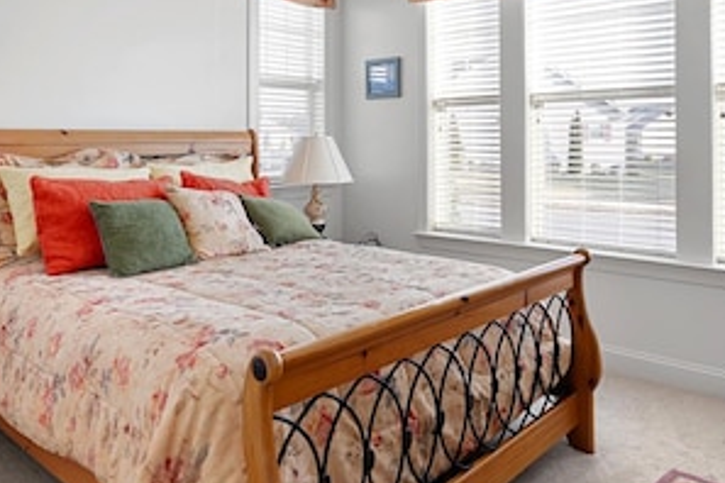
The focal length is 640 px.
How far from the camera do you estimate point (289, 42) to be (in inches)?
173

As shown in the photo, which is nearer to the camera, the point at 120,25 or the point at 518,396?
the point at 518,396

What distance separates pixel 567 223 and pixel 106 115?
2655mm

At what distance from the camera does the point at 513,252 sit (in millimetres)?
3908

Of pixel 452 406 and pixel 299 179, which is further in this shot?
pixel 299 179

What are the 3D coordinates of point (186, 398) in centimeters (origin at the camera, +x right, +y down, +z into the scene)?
(-40, 35, 166)

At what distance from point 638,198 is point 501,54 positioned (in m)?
1.19

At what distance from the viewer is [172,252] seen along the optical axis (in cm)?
280

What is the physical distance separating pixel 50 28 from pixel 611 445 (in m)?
3.31

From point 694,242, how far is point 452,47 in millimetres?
1921

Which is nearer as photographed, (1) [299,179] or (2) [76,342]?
(2) [76,342]

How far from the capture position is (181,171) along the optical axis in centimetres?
345

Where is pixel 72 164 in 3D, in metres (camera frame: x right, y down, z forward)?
(-1.37, -0.40, 3.22)

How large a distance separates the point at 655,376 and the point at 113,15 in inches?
137

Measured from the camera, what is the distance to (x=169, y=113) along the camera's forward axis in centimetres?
385

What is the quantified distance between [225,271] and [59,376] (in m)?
0.73

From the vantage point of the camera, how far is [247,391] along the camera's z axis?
1471 mm

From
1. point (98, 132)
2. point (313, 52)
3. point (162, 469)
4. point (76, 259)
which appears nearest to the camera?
point (162, 469)

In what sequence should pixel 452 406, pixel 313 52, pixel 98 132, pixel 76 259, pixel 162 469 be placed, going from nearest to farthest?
pixel 162 469 < pixel 452 406 < pixel 76 259 < pixel 98 132 < pixel 313 52

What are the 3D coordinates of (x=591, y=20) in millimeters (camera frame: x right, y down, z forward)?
(1300, -1247, 3339)

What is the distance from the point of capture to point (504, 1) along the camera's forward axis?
3.68 metres

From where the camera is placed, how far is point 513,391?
2.33 meters

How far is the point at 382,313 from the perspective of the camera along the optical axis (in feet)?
6.76
